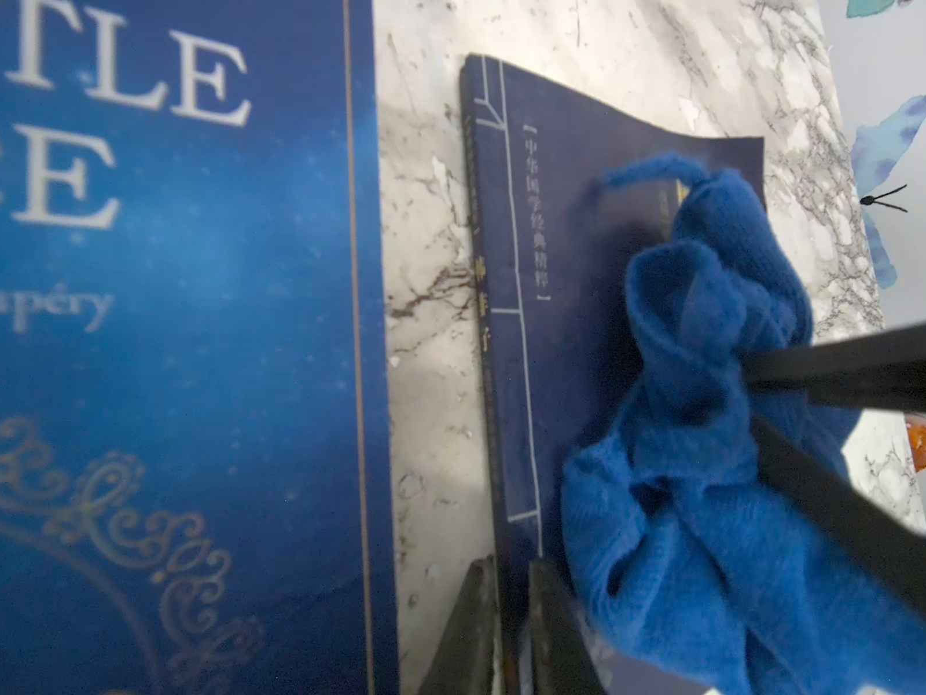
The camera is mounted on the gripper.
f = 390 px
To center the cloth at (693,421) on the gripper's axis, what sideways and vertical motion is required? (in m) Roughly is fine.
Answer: Right 0.05 metres, up 0.03 metres.
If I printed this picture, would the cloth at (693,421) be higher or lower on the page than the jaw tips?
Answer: Higher.
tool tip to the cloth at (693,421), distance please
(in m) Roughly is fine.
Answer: About 0.06 metres.
